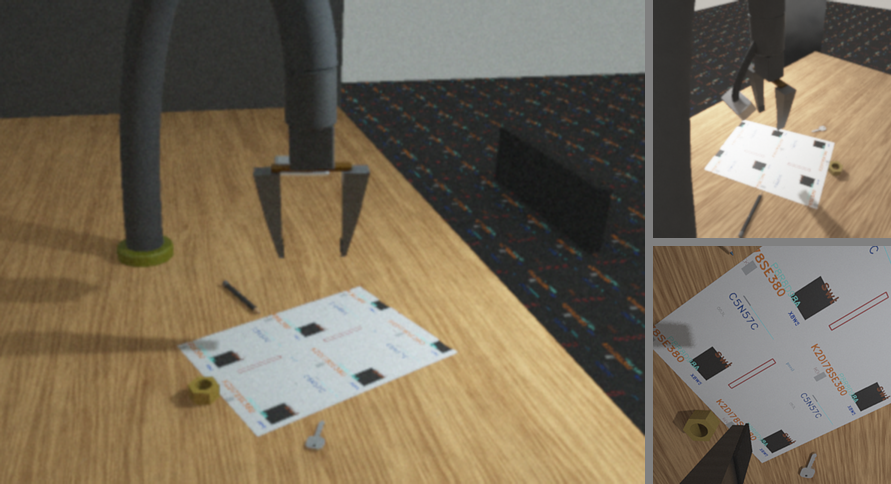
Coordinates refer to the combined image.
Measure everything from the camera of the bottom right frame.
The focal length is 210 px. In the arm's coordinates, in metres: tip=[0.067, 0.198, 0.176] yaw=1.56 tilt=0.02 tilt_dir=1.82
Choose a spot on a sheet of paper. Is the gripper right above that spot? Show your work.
Sheet of paper: at (815, 336)
Spot straight below the gripper: (811, 343)
Gap right in the picture ≈ 0.004 m
Gap up in the picture ≈ 0.007 m
Picture right, in the arm's axes = (cos(yaw), sin(yaw)) = (cos(1.56), sin(1.56)) = (0.011, 1.000)
Picture up, in the arm's axes = (-sin(yaw), cos(yaw)) = (-1.000, 0.011)
Move = gap right × picture right + gap up × picture up = 0.004 × (0.011, 1.000) + 0.007 × (-1.000, 0.011) = (-0.007, 0.004) m
Goal = tip + move = (0.067, 0.198) + (-0.007, 0.004) = (0.060, 0.202) m
Length of the move = √((-0.007)² + 0.004²) = 0.008 m
Lined up (within 0.02 m)? 0.008 < 0.02, so yes
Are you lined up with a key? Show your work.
Key: at (808, 468)
Spot straight below the gripper: (811, 343)
Gap right in the picture ≈ -0.001 m
Gap up in the picture ≈ -0.178 m
Picture right, in the arm's axes = (cos(yaw), sin(yaw)) = (cos(1.56), sin(1.56)) = (0.011, 1.000)
Picture up, in the arm's axes = (-sin(yaw), cos(yaw)) = (-1.000, 0.011)
Move = gap right × picture right + gap up × picture up = -0.001 × (0.011, 1.000) + (-0.178) × (-1.000, 0.011) = (0.178, -0.003) m
Goal = tip + move = (0.067, 0.198) + (0.178, -0.003) = (0.245, 0.195) m
Length of the move = √(0.178² + (-0.003)²) = 0.178 m
Lined up (within 0.02 m)? 0.178 ≥ 0.02, so no
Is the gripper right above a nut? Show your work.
Nut: at (699, 430)
Spot straight below the gripper: (811, 343)
Gap right in the picture ≈ -0.134 m
Gap up in the picture ≈ -0.107 m
Picture right, in the arm's axes = (cos(yaw), sin(yaw)) = (cos(1.56), sin(1.56)) = (0.011, 1.000)
Picture up, in the arm's axes = (-sin(yaw), cos(yaw)) = (-1.000, 0.011)
Move = gap right × picture right + gap up × picture up = -0.134 × (0.011, 1.000) + (-0.107) × (-1.000, 0.011) = (0.106, -0.135) m
Goal = tip + move = (0.067, 0.198) + (0.106, -0.135) = (0.173, 0.063) m
Length of the move = √(0.106² + (-0.135)²) = 0.172 m
Lined up (within 0.02 m)? 0.172 ≥ 0.02, so no
